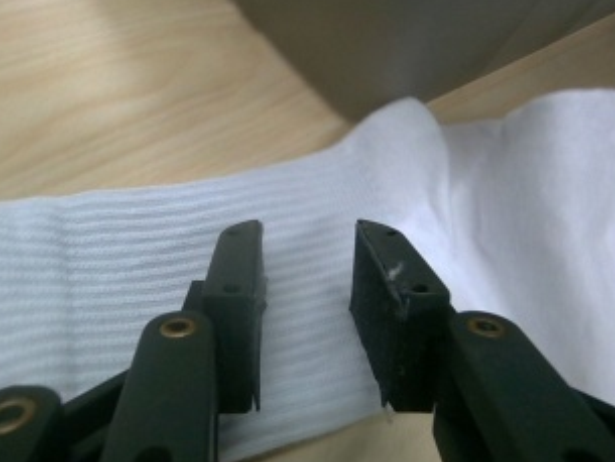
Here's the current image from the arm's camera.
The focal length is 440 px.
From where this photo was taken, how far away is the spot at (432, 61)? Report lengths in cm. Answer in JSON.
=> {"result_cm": 13.3}
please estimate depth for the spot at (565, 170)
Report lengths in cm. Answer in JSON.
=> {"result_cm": 10.8}
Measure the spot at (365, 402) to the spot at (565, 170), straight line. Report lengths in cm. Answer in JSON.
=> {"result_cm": 7.1}
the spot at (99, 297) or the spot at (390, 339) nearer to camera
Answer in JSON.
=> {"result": "spot at (390, 339)"}
